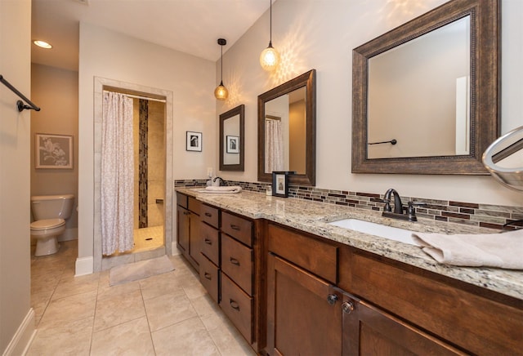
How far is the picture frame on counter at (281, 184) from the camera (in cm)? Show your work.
Opposite edges: (280, 171), (280, 196)
Actual span ≈ 23.2 cm
Apparent span = 196 - 171 = 25 px
Focal length ≈ 210 px
Depth = focal length × actual span / apparent span = 210 × 23.2 / 25 = 194.9 cm
